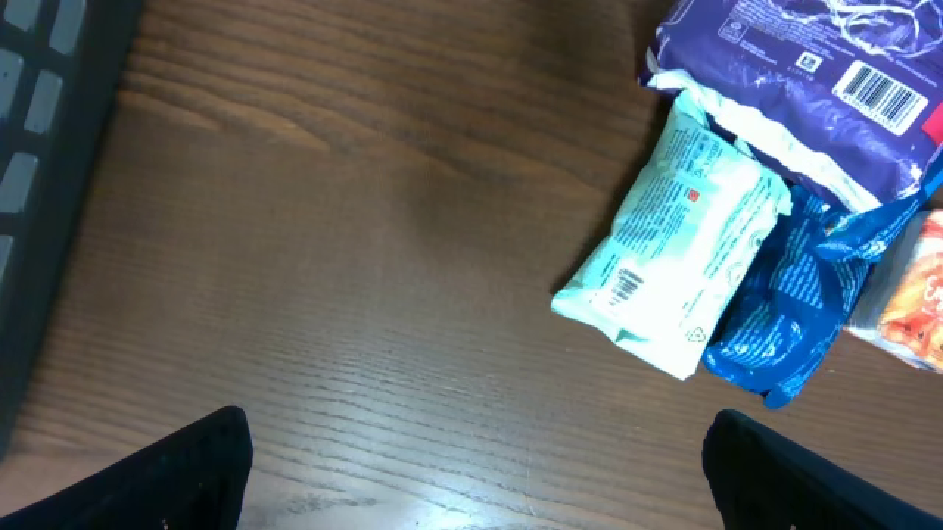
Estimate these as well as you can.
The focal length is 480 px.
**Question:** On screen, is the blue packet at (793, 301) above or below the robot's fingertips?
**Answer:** above

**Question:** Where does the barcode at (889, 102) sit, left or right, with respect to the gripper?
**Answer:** right

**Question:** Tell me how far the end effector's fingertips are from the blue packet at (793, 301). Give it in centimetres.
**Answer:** 21.6

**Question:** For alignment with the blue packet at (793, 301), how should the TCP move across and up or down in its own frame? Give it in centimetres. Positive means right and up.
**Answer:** 16.0, -4.9

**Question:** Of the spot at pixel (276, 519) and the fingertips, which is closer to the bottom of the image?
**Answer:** the spot at pixel (276, 519)

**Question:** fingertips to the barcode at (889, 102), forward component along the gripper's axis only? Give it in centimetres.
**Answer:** 15.9

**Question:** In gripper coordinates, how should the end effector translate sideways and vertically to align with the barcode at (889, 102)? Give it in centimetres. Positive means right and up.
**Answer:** 19.1, 4.4

